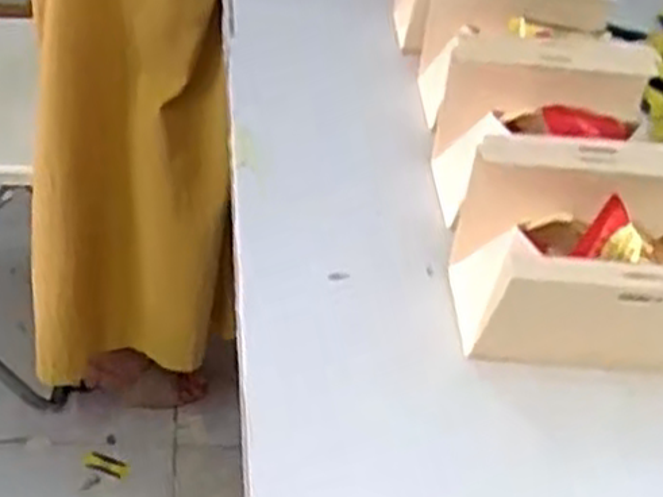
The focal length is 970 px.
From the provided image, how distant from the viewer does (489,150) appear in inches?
21.84

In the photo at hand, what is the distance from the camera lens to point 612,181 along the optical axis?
563 mm

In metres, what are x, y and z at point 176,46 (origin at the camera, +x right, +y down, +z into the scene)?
(-0.173, -0.219, 1.092)

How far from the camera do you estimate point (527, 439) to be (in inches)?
19.05

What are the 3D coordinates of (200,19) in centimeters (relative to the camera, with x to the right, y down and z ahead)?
(-14.2, -23.9, 106.1)

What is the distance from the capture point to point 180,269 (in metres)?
1.194

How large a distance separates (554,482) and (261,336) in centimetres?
16.7

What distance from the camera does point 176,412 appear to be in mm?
1381

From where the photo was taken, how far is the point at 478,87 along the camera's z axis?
2.092 ft

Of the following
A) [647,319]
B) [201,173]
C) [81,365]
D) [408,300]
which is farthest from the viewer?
[81,365]

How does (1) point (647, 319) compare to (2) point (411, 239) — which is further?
(2) point (411, 239)

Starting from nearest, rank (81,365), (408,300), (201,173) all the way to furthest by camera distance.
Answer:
1. (408,300)
2. (201,173)
3. (81,365)

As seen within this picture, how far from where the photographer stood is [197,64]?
106.2 cm

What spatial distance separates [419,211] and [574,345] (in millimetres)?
145

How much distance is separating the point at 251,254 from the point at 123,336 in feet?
2.316

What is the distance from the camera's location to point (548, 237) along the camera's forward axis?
568 mm

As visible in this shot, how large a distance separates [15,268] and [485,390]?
117.9 cm

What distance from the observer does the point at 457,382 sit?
0.504 m

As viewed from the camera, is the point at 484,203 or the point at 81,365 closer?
the point at 484,203

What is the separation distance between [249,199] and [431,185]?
0.389ft

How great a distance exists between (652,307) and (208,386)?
98.0 cm

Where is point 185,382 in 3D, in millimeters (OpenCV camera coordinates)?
(-211, 194, 1383)

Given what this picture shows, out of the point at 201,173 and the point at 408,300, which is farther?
the point at 201,173
